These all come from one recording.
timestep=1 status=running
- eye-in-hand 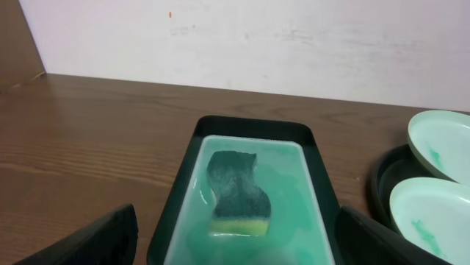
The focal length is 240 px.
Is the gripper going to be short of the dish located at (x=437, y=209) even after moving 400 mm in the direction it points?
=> no
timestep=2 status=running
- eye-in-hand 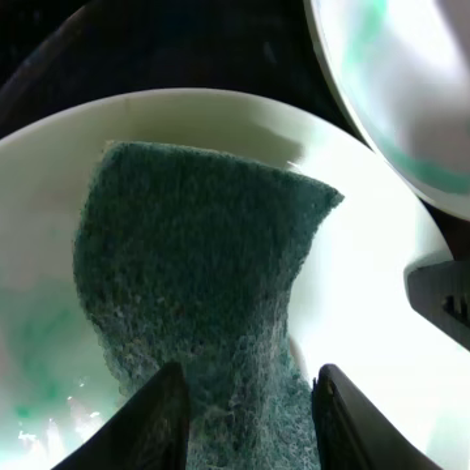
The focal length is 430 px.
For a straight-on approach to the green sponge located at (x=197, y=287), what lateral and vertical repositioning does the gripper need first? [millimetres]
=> left: 14 mm; up: 8 mm
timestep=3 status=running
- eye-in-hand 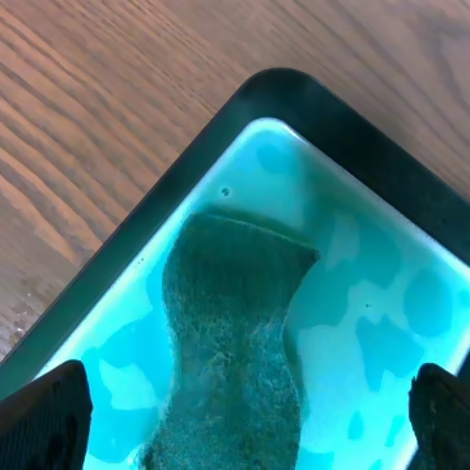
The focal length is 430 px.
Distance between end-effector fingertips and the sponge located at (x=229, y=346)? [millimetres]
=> 85 mm
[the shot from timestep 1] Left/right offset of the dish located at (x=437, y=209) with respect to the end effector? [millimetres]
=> right: 262 mm
